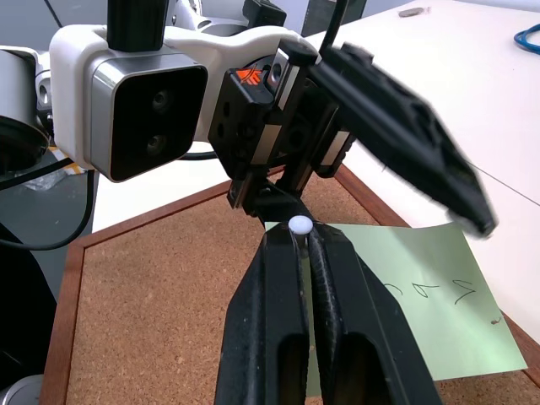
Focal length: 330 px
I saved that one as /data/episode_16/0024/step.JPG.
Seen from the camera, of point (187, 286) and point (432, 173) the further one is point (187, 286).
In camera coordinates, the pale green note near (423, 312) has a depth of 4.2 inches.
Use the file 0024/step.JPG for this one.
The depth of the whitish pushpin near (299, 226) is 3.7 inches.
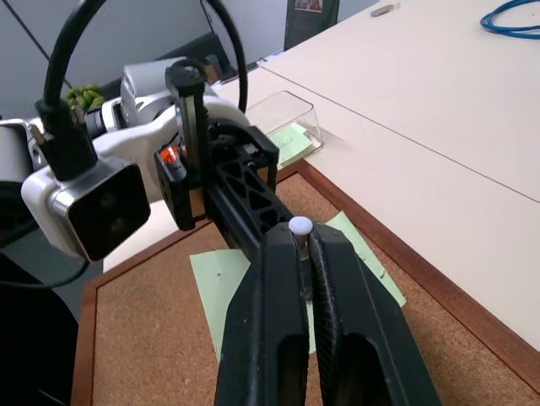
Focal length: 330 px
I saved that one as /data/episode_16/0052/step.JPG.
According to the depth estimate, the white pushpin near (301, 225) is 3.7 inches from the camera.
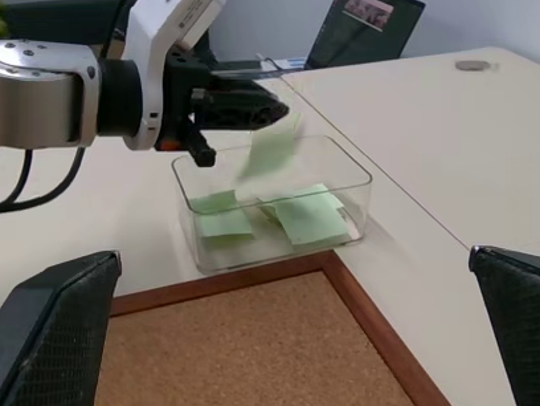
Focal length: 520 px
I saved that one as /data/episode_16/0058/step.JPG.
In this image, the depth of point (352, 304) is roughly 13.5 inches.
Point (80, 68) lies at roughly 11.7 inches from the camera.
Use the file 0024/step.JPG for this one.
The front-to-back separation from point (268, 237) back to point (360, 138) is 0.8 inches.
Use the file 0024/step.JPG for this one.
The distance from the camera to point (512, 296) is 8.6 inches.
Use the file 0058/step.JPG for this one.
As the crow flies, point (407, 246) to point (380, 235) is 0.9 inches.
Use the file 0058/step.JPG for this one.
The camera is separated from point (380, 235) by 17.2 inches.
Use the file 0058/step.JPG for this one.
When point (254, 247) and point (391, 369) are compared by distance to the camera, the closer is point (391, 369).
